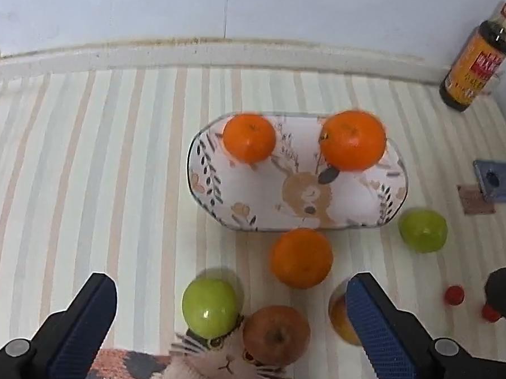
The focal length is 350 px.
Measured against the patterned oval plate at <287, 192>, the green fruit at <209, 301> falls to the left in the image.
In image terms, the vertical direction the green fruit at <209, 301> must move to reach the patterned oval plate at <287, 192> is up.
